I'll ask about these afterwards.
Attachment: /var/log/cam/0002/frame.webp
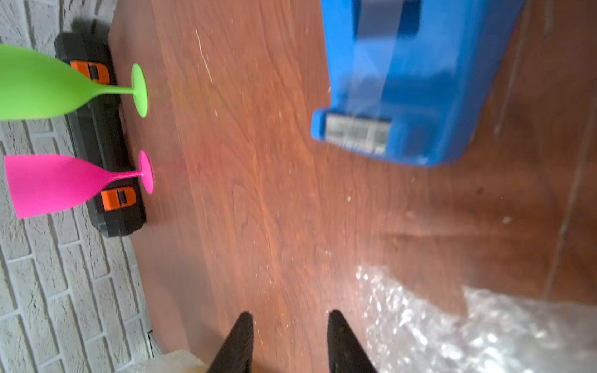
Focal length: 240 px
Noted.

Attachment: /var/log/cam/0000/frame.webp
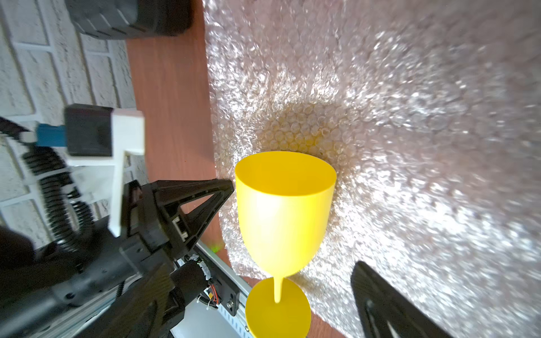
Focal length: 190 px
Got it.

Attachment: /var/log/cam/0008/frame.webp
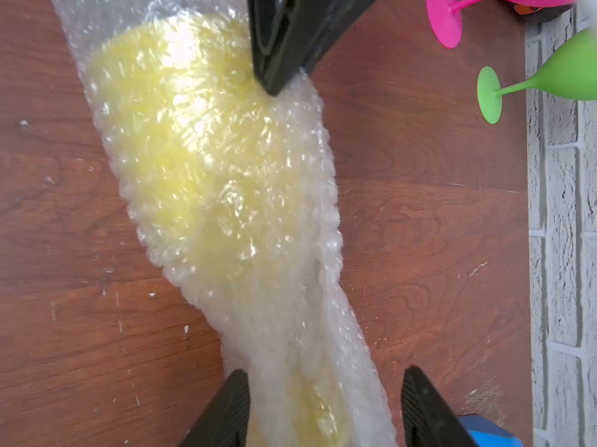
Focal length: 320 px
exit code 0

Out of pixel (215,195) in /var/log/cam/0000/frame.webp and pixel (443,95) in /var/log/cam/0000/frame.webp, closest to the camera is pixel (443,95) in /var/log/cam/0000/frame.webp.
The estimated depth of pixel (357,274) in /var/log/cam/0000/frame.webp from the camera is 8.3 centimetres.
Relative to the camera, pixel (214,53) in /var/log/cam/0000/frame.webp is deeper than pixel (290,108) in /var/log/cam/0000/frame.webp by 4.2 centimetres.
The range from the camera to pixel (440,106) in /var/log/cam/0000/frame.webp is 11.9 centimetres.
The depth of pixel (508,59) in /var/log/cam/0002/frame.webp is 8.2 centimetres.
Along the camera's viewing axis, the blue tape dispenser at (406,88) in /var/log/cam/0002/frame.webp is 8.1 centimetres out.
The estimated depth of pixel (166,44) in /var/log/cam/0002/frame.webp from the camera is 27.0 centimetres.
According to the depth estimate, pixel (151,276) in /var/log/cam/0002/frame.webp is 58.4 centimetres from the camera.
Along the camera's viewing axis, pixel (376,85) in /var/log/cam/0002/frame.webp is 8.7 centimetres out.
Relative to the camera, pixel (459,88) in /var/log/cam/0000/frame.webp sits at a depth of 11.3 centimetres.
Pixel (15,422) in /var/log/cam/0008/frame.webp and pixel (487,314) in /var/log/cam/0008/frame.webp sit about 43.2 centimetres from each other.
